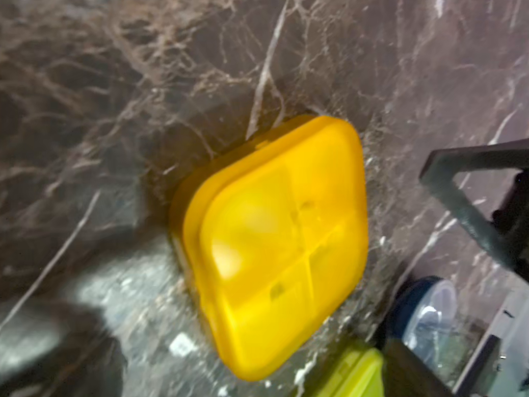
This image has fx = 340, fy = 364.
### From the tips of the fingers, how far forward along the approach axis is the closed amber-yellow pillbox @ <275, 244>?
About 0.022m.

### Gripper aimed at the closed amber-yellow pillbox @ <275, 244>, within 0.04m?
yes

